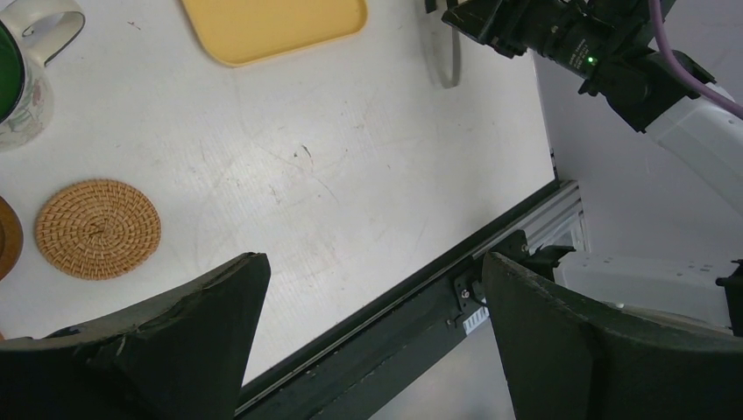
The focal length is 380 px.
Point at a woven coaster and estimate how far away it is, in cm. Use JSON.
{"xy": [99, 220], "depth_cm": 36.5}
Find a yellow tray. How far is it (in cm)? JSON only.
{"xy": [249, 30], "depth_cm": 42.6}
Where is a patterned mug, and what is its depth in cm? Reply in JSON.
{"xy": [26, 100], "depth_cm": 26.0}
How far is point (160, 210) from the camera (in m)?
0.397
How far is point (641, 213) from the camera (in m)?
0.752
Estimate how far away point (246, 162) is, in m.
0.440
